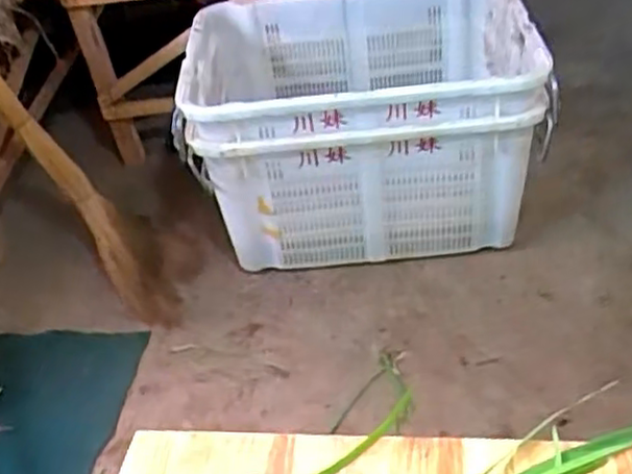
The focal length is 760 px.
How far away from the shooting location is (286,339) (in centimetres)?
150.4

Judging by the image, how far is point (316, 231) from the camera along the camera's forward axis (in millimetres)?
1569

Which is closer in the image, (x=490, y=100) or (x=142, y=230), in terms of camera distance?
(x=490, y=100)

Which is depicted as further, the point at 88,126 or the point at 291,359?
the point at 88,126

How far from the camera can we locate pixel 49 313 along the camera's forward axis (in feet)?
5.91

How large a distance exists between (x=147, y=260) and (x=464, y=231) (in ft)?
2.26

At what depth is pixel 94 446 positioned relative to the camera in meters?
1.39

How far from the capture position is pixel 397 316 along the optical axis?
5.021ft

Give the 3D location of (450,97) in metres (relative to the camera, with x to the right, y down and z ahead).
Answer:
(0.236, -0.246, 1.328)

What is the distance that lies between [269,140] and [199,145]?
0.14 meters

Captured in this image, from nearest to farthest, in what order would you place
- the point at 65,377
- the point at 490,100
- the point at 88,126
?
the point at 490,100 → the point at 65,377 → the point at 88,126

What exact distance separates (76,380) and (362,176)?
0.69 meters

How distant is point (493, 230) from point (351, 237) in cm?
30.4

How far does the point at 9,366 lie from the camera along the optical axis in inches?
60.80

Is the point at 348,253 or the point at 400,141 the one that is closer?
the point at 400,141

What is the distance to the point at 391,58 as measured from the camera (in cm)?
174.2

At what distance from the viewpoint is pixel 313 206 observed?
1516 millimetres

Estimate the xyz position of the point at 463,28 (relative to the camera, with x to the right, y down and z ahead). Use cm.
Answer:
(32.5, -46.0, 166.0)

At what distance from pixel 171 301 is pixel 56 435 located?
36.9 cm

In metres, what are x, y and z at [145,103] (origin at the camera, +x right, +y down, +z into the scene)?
(-0.421, -0.330, 1.884)

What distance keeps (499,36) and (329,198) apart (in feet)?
1.81

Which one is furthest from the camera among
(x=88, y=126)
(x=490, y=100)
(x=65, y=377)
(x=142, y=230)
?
(x=88, y=126)

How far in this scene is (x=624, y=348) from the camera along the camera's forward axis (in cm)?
138.7
